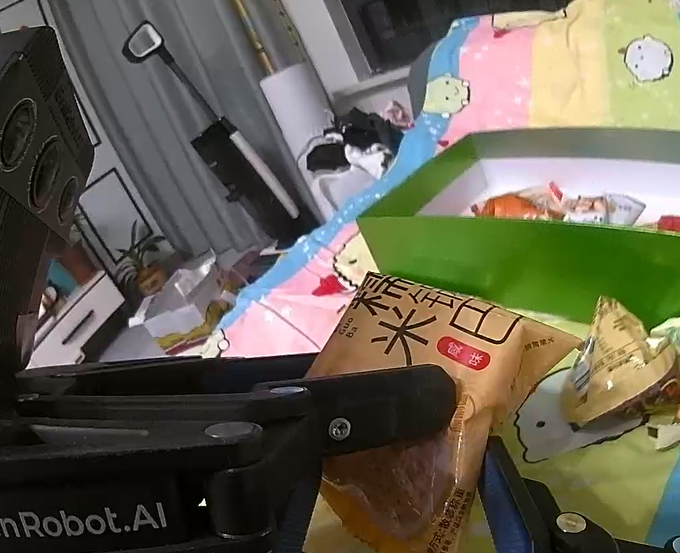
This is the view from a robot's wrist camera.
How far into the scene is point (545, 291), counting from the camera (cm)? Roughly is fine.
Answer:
23
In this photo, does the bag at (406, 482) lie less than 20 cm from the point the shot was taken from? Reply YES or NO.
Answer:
YES.
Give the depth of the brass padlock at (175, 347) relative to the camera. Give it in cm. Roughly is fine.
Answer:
Not in this picture.
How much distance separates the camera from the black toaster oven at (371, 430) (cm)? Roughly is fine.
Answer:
Not in frame.
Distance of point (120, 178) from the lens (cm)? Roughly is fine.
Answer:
215
